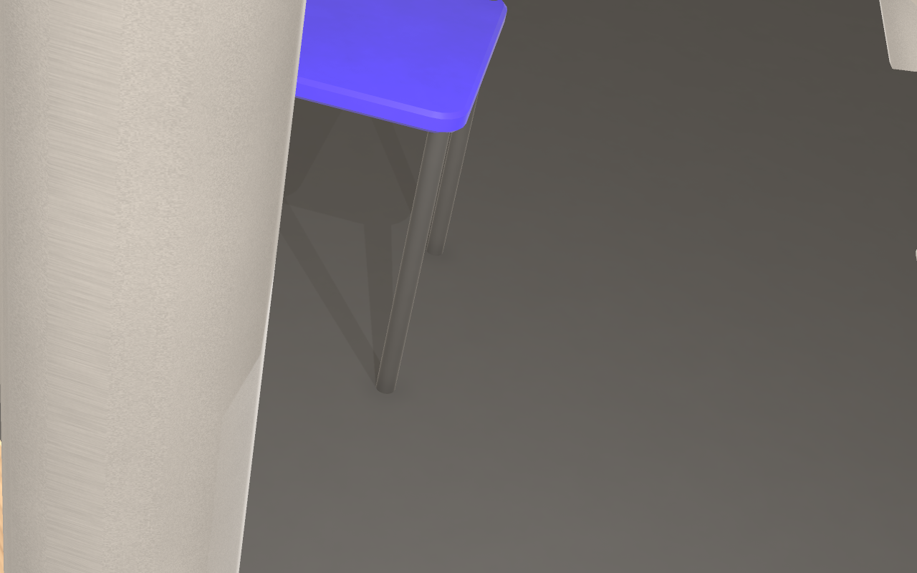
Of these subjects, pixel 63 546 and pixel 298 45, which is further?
pixel 63 546

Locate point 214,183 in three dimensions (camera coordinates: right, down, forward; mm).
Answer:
(-59, -25, 342)

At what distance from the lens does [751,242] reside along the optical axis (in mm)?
2582

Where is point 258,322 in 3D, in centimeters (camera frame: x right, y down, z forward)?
(-5.5, 1.0, 38.8)

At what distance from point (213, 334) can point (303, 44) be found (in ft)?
5.014

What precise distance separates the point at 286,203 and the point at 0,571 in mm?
1648

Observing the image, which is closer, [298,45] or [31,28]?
[31,28]

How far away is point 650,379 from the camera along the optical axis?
2.186m

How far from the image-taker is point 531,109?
9.319 ft

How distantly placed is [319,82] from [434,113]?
0.493ft

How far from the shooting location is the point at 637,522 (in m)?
1.918

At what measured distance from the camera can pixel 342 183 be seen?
247.9cm

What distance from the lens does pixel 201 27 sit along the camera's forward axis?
1.030 feet

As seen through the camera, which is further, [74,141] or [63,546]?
[63,546]

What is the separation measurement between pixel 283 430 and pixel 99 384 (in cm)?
157.9

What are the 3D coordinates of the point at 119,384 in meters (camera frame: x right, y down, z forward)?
(-0.088, 0.025, 0.369)

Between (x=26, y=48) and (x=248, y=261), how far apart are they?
78 millimetres

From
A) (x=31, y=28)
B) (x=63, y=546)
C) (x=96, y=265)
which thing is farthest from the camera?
(x=63, y=546)

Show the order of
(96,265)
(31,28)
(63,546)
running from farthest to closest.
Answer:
(63,546), (96,265), (31,28)

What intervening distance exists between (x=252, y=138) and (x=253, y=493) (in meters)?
1.528

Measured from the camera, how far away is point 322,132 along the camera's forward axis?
2.609m

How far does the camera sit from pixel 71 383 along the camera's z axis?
0.371 meters

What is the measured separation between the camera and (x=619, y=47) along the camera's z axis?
316.7 cm
